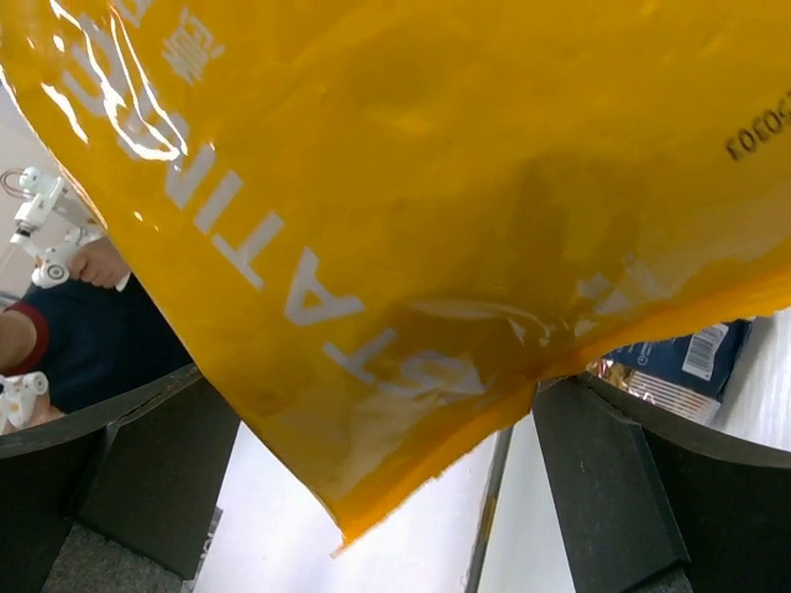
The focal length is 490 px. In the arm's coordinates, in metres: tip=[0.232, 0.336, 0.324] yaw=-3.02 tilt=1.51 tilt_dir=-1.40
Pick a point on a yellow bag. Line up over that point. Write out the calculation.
Yellow bag: pixel (393, 213)
Spot straight below the gripper: (387, 355)
Offset right in the picture ≈ 0.051 m
Offset up in the picture ≈ -0.010 m, ignoring height (the point only appears above the landing spot because of the viewpoint)
Picture right, in the arm's axes = (cos(yaw), sin(yaw)) = (cos(-3.02), sin(-3.02)) = (-0.993, -0.121)
Picture up, in the arm's axes = (-sin(yaw), cos(yaw)) = (0.121, -0.993)
Move = offset right · picture right + offset up · picture up = 0.051 · (-0.993, -0.121) + (-0.010) · (0.121, -0.993) = (-0.052, 0.004) m
New position = tip + move = (0.232, 0.336) + (-0.052, 0.004) = (0.180, 0.340) m
Distance to move = √((-0.052)² + 0.004²) = 0.052 m
Lined up before moving (within 0.02 m)? 0.052 ≥ 0.02, so no
